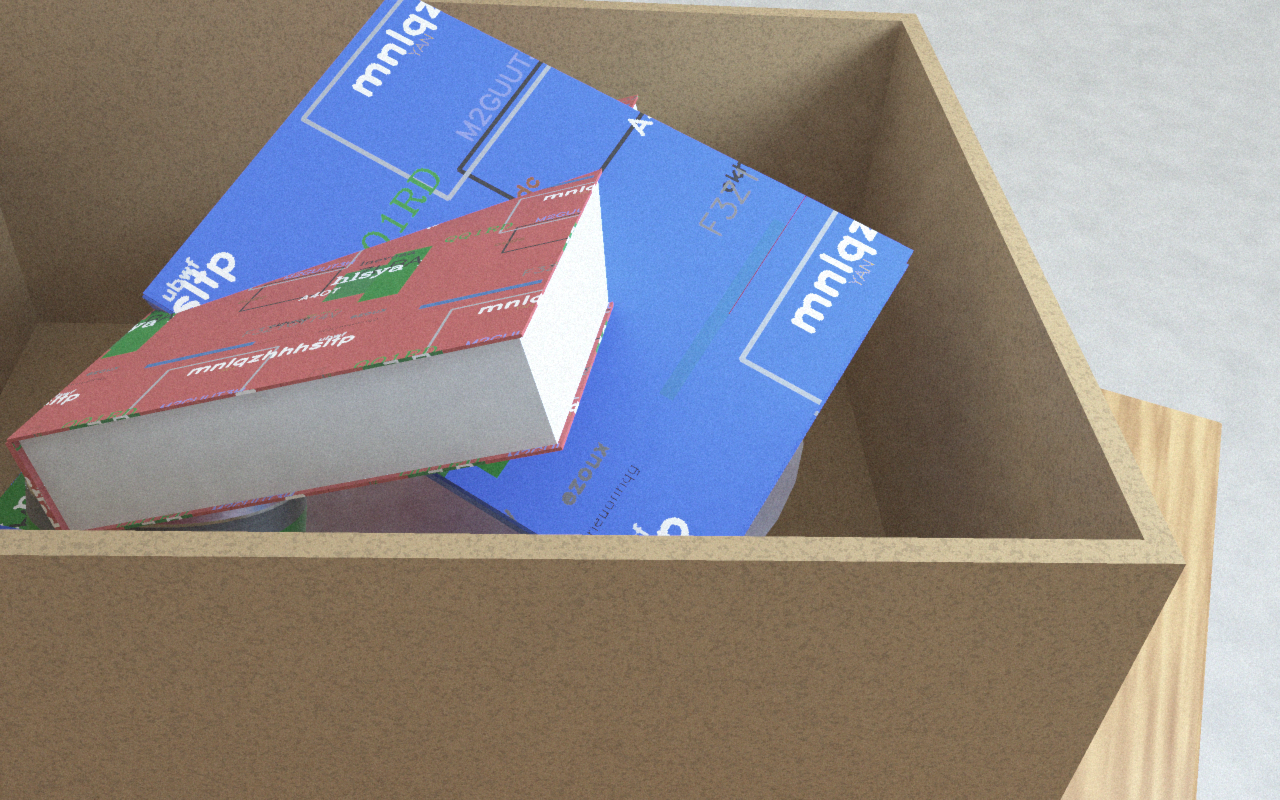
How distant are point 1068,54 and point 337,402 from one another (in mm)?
2384

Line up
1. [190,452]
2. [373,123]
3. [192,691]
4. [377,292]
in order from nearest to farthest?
[192,691], [190,452], [377,292], [373,123]

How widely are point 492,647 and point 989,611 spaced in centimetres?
12.0

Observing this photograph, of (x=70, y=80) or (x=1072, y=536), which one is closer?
(x=1072, y=536)

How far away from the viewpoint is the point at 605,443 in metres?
0.370

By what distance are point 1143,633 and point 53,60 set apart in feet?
1.499

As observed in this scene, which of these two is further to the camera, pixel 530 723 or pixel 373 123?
pixel 373 123

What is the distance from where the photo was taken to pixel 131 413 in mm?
321

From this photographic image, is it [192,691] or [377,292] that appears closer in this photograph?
[192,691]

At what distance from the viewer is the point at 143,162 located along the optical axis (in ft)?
1.755

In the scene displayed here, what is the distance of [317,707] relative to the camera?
31.1 cm

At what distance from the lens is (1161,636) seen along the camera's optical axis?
49.1 centimetres

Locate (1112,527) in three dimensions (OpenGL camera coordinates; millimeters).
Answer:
(119, -32, -311)

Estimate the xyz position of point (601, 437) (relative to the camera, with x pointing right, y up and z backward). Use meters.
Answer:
(-0.012, -0.011, -0.371)

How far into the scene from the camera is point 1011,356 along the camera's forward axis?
0.380m

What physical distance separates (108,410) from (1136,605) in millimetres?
267

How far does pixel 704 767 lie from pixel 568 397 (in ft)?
0.354

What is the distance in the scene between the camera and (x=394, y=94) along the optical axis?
0.418 m

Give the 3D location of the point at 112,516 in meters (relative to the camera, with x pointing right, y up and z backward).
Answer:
(-0.146, -0.032, -0.341)

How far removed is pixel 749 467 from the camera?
365 millimetres

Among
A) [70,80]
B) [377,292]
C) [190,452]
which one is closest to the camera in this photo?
[190,452]

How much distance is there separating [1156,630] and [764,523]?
0.191m

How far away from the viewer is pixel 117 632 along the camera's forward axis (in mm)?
288
